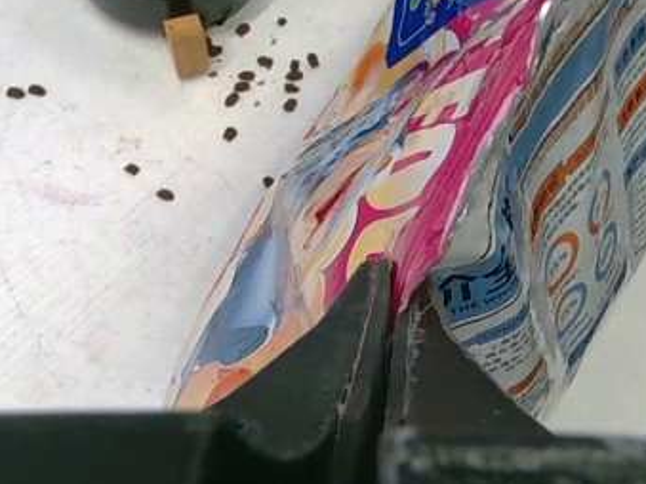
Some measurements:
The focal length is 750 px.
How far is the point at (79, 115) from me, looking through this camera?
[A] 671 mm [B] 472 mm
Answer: [B] 472 mm
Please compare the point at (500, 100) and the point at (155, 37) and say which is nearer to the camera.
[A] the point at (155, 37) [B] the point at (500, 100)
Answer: [B] the point at (500, 100)
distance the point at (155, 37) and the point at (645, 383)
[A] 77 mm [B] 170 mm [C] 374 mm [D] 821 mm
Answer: [C] 374 mm
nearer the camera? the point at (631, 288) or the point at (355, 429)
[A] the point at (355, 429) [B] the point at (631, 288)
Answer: [A] the point at (355, 429)
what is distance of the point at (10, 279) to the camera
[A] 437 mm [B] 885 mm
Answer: [A] 437 mm
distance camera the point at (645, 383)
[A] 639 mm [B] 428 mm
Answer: [B] 428 mm
